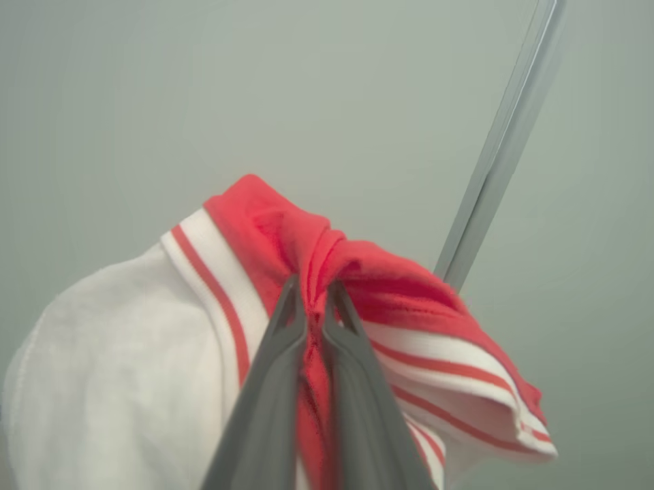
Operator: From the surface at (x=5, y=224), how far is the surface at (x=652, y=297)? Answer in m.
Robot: approx. 1.233 m
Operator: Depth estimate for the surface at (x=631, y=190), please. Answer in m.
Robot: approx. 0.637 m
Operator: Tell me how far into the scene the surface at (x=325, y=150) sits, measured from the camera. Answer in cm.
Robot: approx. 52.5 cm
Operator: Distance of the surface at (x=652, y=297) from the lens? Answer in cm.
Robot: approx. 73.1 cm
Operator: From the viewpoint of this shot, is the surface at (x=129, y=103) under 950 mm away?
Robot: yes
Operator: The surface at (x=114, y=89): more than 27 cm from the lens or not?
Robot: yes
